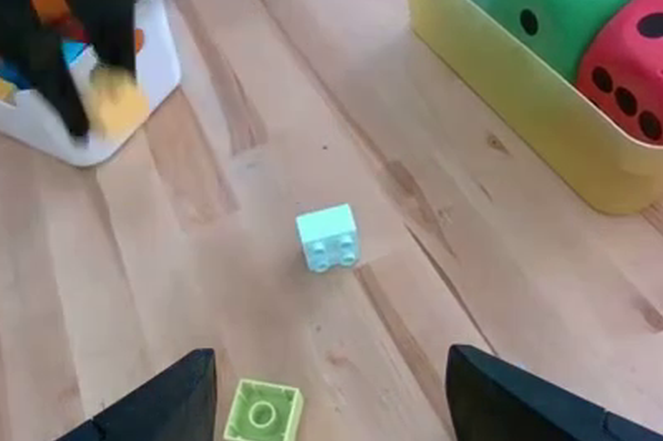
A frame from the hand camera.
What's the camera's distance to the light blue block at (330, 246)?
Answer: Around 0.312m.
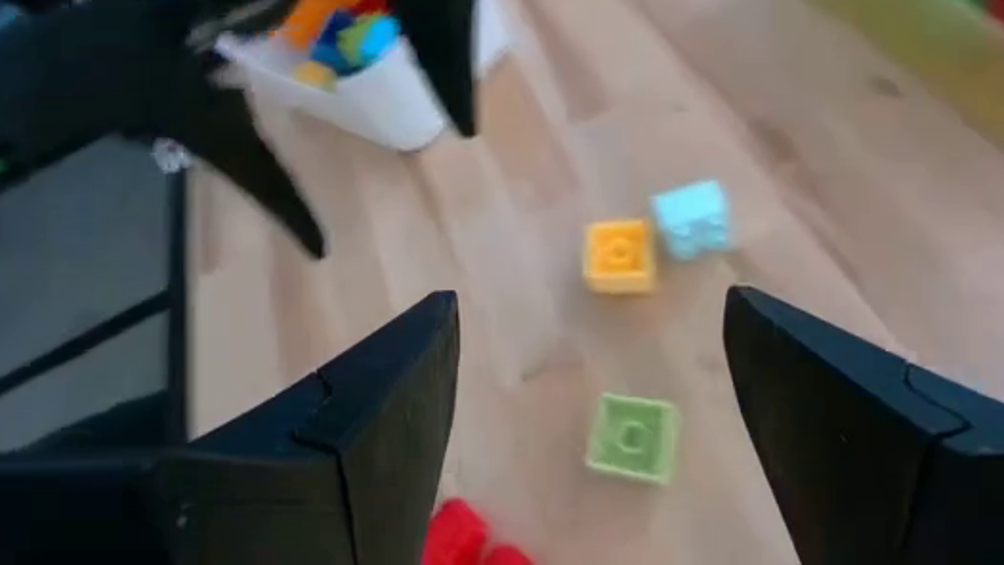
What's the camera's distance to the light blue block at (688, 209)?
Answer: Around 0.304m.
